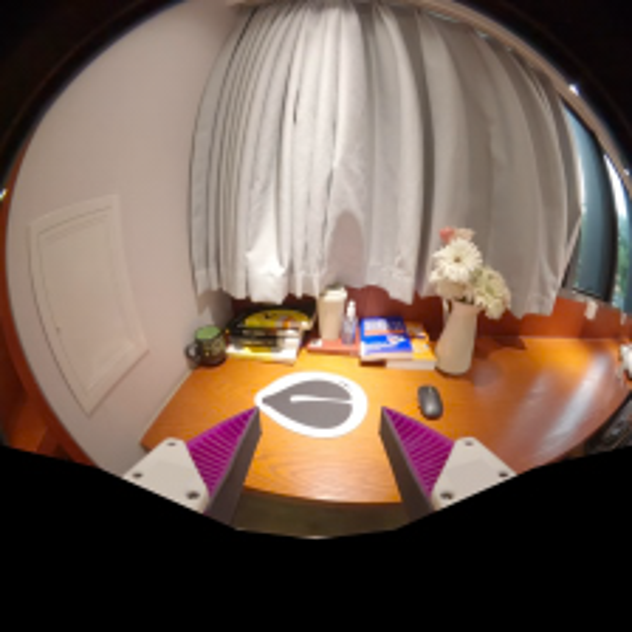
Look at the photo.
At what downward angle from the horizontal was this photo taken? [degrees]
approx. 27°
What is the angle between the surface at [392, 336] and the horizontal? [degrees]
approx. 7°
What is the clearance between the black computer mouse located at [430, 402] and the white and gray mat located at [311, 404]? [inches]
approx. 4.9in
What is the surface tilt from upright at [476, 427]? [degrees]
approx. 90°
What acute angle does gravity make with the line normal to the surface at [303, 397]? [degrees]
approx. 1°
